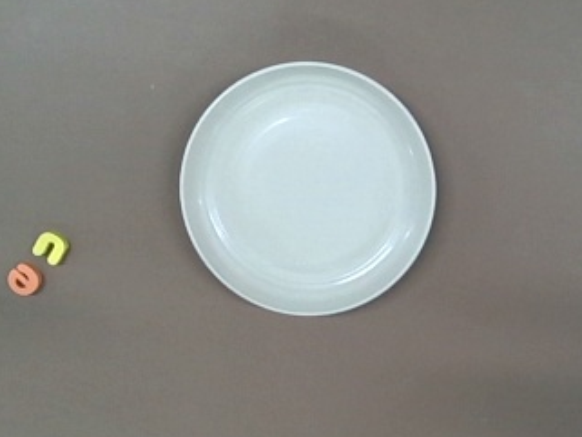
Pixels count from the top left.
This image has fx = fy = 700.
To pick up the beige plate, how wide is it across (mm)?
201 mm.
